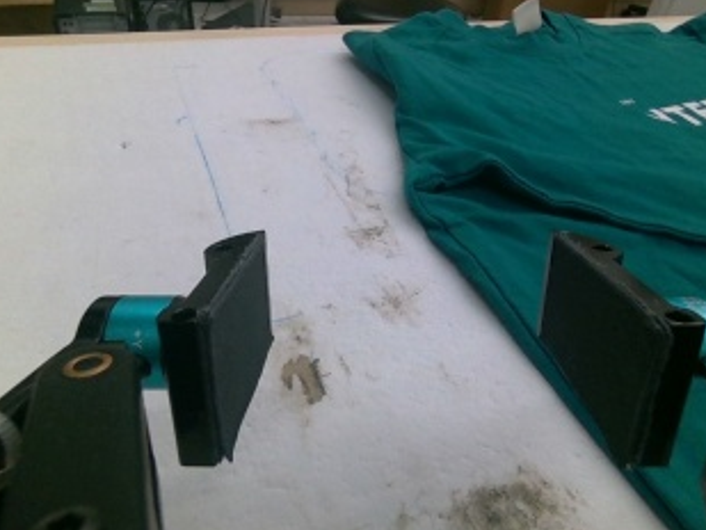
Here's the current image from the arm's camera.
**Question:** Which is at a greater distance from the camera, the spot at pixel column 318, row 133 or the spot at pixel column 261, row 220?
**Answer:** spot at pixel column 318, row 133

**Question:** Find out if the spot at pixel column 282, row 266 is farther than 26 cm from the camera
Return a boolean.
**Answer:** false

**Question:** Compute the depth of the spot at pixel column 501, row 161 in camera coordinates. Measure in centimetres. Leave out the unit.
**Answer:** 20.7

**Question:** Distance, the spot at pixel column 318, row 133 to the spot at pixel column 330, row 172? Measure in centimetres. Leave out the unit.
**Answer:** 3.6

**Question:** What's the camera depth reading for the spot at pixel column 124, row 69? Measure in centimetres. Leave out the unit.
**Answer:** 28.7

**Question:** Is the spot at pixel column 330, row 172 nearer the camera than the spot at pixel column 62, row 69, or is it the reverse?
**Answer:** spot at pixel column 330, row 172

